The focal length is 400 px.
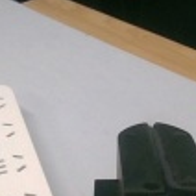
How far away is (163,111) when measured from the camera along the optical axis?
41.6 centimetres

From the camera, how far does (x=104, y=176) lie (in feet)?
1.125

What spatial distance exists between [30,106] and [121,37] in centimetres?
23.0

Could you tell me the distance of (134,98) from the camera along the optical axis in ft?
1.427

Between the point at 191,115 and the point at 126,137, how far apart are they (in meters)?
0.316

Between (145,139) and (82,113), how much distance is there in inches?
12.18

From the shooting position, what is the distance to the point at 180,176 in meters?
0.080

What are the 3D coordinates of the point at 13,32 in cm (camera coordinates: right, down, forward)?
(-11.6, -9.0, 57.0)

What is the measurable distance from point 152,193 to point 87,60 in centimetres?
43.5

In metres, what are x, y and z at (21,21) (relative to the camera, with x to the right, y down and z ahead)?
(-0.111, -0.110, 0.598)

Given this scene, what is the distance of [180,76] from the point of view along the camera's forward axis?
1.557 ft

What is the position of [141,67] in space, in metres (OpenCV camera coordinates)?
(0.053, -0.036, 0.490)

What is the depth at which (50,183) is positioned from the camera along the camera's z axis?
32.8 cm

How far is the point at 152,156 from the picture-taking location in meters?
0.091

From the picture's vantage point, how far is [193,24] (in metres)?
1.874

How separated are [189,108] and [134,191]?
1.174ft

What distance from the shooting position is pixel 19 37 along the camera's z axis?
555mm

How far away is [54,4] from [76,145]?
1.298 ft
